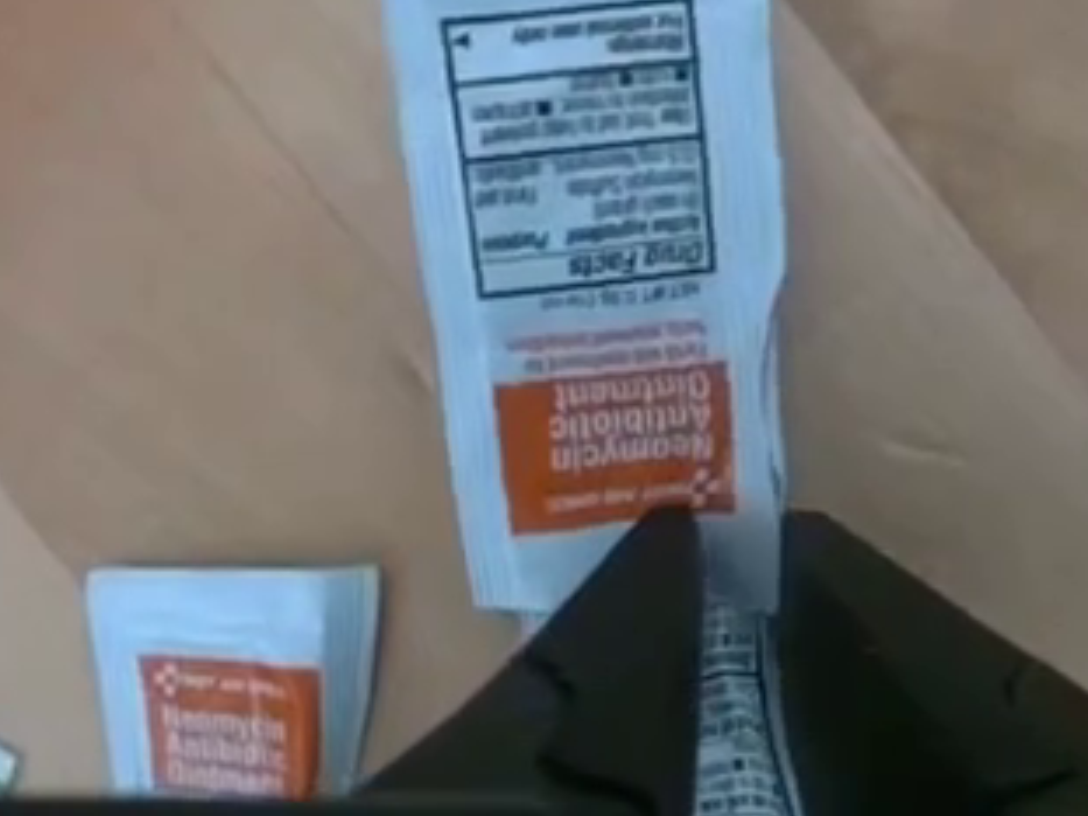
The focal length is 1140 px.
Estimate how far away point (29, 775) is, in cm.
11.9
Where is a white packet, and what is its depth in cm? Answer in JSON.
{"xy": [232, 646], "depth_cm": 11.4}
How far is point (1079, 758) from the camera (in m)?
0.062
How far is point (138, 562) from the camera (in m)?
0.116
